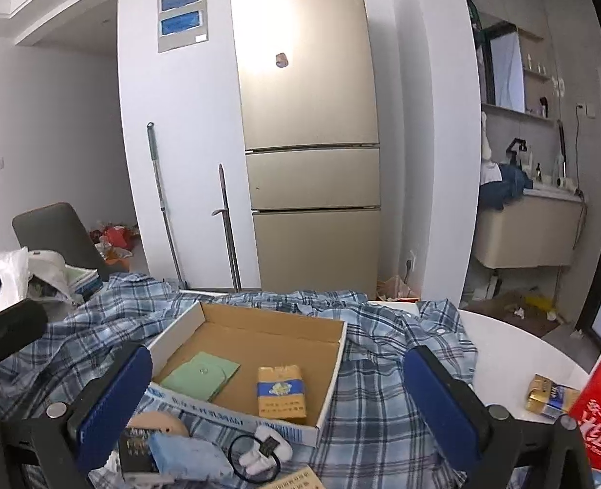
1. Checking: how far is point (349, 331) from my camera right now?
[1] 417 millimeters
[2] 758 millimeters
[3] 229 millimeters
[1] 417 millimeters
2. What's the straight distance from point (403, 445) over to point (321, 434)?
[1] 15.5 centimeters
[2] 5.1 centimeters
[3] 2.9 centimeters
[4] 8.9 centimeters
[4] 8.9 centimeters
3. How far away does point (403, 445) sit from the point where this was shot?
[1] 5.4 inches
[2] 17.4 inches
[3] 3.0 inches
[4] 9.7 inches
[4] 9.7 inches
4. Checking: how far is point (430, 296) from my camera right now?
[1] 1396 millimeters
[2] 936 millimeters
[1] 1396 millimeters
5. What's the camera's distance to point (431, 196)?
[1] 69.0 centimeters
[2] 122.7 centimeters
[2] 122.7 centimeters
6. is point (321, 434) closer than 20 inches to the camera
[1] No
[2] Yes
[2] Yes
